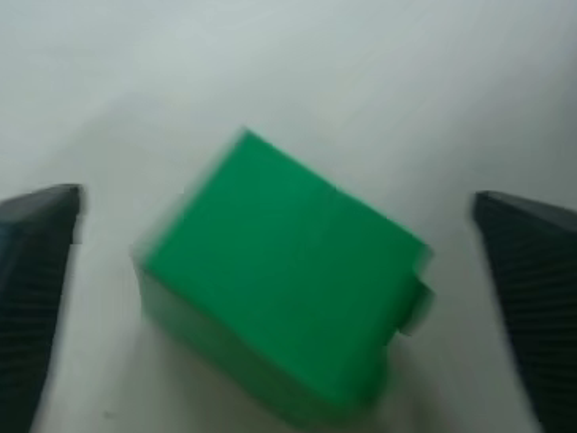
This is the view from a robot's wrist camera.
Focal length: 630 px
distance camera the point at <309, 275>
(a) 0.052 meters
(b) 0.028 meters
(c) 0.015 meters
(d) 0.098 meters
d
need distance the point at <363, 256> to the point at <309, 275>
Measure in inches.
0.4 inches.
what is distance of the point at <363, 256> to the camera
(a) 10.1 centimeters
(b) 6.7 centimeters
a
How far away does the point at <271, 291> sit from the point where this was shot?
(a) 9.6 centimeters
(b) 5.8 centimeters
a
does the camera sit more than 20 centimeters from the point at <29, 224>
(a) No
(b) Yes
a
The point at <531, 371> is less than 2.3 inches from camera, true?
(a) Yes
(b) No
b
